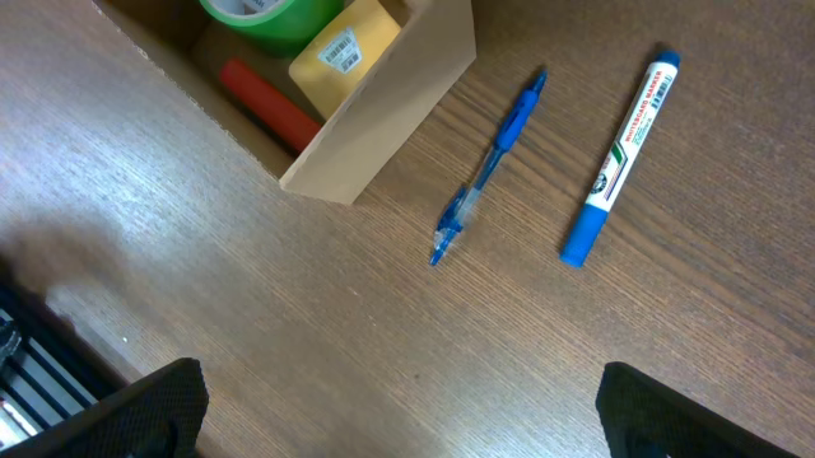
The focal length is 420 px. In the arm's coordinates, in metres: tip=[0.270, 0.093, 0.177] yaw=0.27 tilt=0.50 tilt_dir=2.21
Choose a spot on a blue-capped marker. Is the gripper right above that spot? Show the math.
Blue-capped marker: pixel (660, 75)
Where the gripper would land: (458, 288)
Error right in the picture ≈ 0.119 m
Error up in the picture ≈ 0.130 m
Picture right, in the arm's axes = (cos(yaw), sin(yaw)) = (cos(0.27), sin(0.27)) = (0.964, 0.267)
Picture up, in the arm's axes = (-sin(yaw), cos(yaw)) = (-0.267, 0.964)
Move = error right * picture right + error up * picture up = 0.119 * (0.964, 0.267) + 0.130 * (-0.267, 0.964) = (0.080, 0.157) m
Target = tip + move = (0.270, 0.093) + (0.080, 0.157) = (0.350, 0.250) m
Length of the move = sqrt(0.080^2 + 0.157^2) = 0.176 m
Lined up (within 0.02 m)? 0.176 >= 0.02, so no
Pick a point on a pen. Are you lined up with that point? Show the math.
Pen: pixel (460, 209)
Where the gripper would land: (458, 288)
Error right in the picture ≈ 0.001 m
Error up in the picture ≈ 0.053 m
Picture right, in the arm's axes = (cos(yaw), sin(yaw)) = (cos(0.27), sin(0.27)) = (0.964, 0.267)
Picture up, in the arm's axes = (-sin(yaw), cos(yaw)) = (-0.267, 0.964)
Move = error right * picture right + error up * picture up = 0.001 * (0.964, 0.267) + 0.053 * (-0.267, 0.964) = (-0.013, 0.051) m
Target = tip + move = (0.270, 0.093) + (-0.013, 0.051) = (0.257, 0.144) m
Length of the move = sqrt((-0.013)^2 + 0.051^2) = 0.053 m
Lined up (within 0.02 m)? 0.053 >= 0.02, so no
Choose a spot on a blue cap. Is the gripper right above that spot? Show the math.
Blue cap: pixel (592, 216)
Where the gripper would land: (458, 288)
Error right in the picture ≈ 0.081 m
Error up in the picture ≈ 0.047 m
Picture right, in the arm's axes = (cos(yaw), sin(yaw)) = (cos(0.27), sin(0.27)) = (0.964, 0.267)
Picture up, in the arm's axes = (-sin(yaw), cos(yaw)) = (-0.267, 0.964)
Move = error right * picture right + error up * picture up = 0.081 * (0.964, 0.267) + 0.047 * (-0.267, 0.964) = (0.066, 0.067) m
Target = tip + move = (0.270, 0.093) + (0.066, 0.067) = (0.336, 0.160) m
Length of the move = sqrt(0.066^2 + 0.067^2) = 0.094 m
Lined up (within 0.02 m)? 0.094 >= 0.02, so no
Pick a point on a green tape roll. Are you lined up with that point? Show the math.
Green tape roll: pixel (282, 27)
Where the gripper would land: (458, 288)
Error right in the picture ≈ -0.112 m
Error up in the picture ≈ 0.170 m
Picture right, in the arm's axes = (cos(yaw), sin(yaw)) = (cos(0.27), sin(0.27)) = (0.964, 0.267)
Picture up, in the arm's axes = (-sin(yaw), cos(yaw)) = (-0.267, 0.964)
Move = error right * picture right + error up * picture up = -0.112 * (0.964, 0.267) + 0.170 * (-0.267, 0.964) = (-0.153, 0.134) m
Target = tip + move = (0.270, 0.093) + (-0.153, 0.134) = (0.117, 0.227) m
Length of the move = sqrt((-0.153)^2 + 0.134^2) = 0.203 m
Lined up (within 0.02 m)? 0.203 >= 0.02, so no
